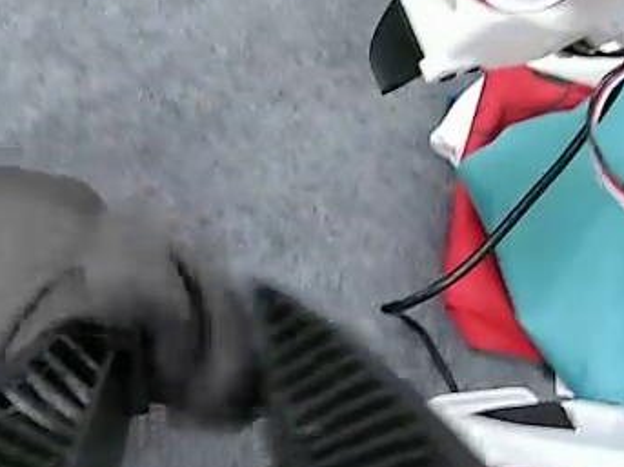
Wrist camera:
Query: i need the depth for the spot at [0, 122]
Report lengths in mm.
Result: 405
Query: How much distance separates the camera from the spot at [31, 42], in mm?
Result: 430
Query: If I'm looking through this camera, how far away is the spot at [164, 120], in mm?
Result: 435
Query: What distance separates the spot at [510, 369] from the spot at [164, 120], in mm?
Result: 217
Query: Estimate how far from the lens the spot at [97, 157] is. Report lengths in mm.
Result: 414
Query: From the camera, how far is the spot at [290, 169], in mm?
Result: 446
